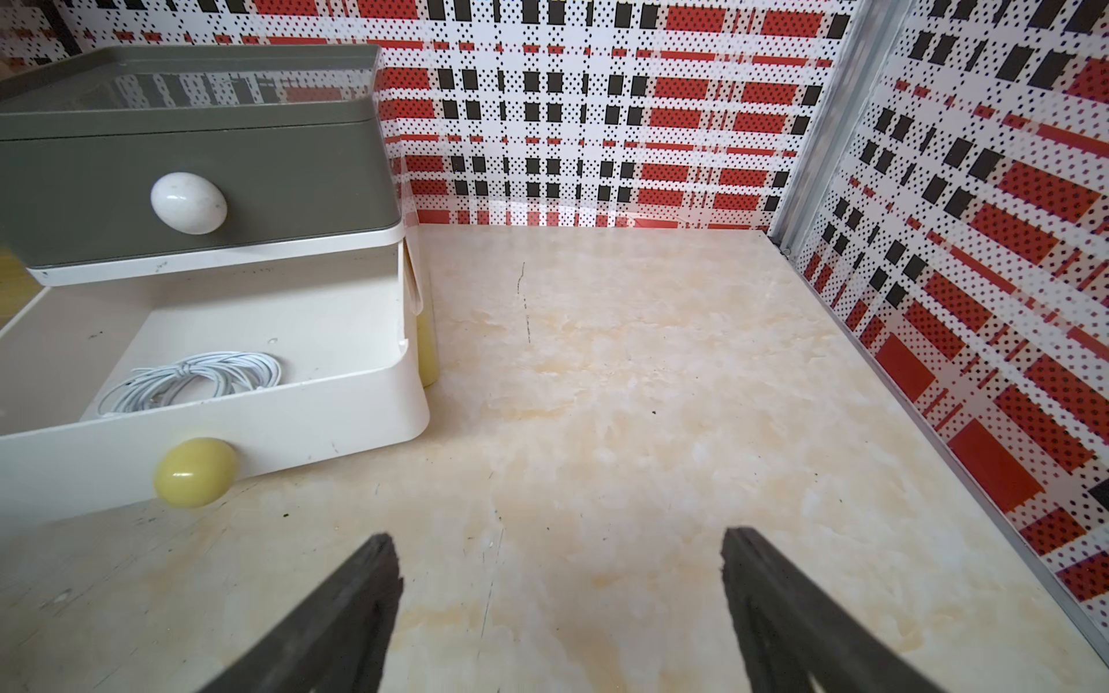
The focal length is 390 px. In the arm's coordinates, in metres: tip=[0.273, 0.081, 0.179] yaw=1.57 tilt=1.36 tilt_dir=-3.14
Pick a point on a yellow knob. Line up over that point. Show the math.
Yellow knob: pixel (198, 470)
Where the gripper would land: below the picture
Gap right in the picture ≈ -0.163 m
Gap up in the picture ≈ 0.058 m
Picture right, in the arm's axes = (cos(yaw), sin(yaw)) = (cos(1.57), sin(1.57)) = (0.001, 1.000)
Picture up, in the arm's axes = (-sin(yaw), cos(yaw)) = (-1.000, 0.001)
Move = gap right × picture right + gap up × picture up = -0.163 × (0.001, 1.000) + 0.058 × (-1.000, 0.001) = (-0.058, -0.163) m
New position = tip + move = (0.273, 0.081) + (-0.058, -0.163) = (0.215, -0.082) m
Length of the move = √((-0.058)² + (-0.163)²) = 0.173 m
Lined up already (within 0.02 m)? 0.173 ≥ 0.02, so no
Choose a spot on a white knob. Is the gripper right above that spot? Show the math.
White knob: pixel (186, 200)
Where the gripper would land: below the picture
Gap right in the picture ≈ -0.191 m
Gap up in the picture ≈ 0.149 m
Picture right, in the arm's axes = (cos(yaw), sin(yaw)) = (cos(1.57), sin(1.57)) = (0.001, 1.000)
Picture up, in the arm's axes = (-sin(yaw), cos(yaw)) = (-1.000, 0.001)
Move = gap right × picture right + gap up × picture up = -0.191 × (0.001, 1.000) + 0.149 × (-1.000, 0.001) = (-0.149, -0.191) m
New position = tip + move = (0.273, 0.081) + (-0.149, -0.191) = (0.124, -0.110) m
Length of the move = √((-0.149)² + (-0.191)²) = 0.242 m
Lined up (within 0.02 m)? 0.242 ≥ 0.02, so no
